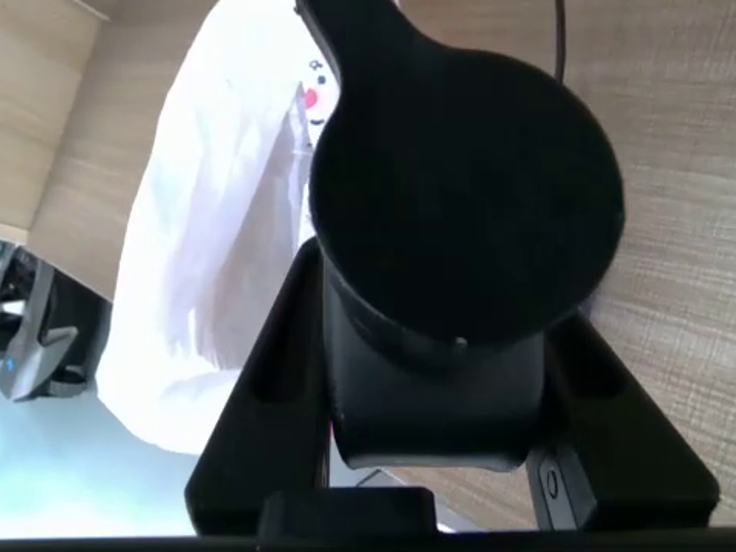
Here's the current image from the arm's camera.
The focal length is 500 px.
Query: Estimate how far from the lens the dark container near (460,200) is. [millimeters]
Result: 57
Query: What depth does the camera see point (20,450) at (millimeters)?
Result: 1993
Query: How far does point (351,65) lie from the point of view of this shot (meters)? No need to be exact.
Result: 0.06
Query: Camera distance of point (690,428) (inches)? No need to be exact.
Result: 9
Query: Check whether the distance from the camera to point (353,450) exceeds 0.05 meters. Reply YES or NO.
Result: YES.
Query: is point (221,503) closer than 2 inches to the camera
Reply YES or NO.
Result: NO.
